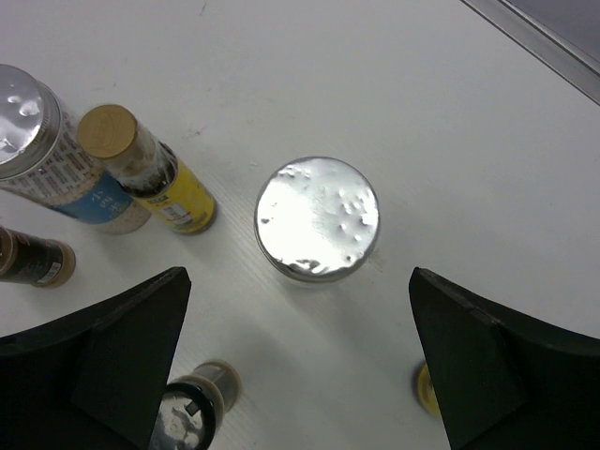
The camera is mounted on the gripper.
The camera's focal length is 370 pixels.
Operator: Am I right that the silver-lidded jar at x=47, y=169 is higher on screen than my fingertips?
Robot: Yes.
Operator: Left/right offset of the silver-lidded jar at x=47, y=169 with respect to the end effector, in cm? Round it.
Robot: From here, 13 centimeters to the left.
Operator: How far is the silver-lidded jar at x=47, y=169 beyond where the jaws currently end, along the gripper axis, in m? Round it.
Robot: Close to 0.06 meters.
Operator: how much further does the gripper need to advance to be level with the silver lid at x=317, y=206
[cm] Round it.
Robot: Around 3 centimeters to go.
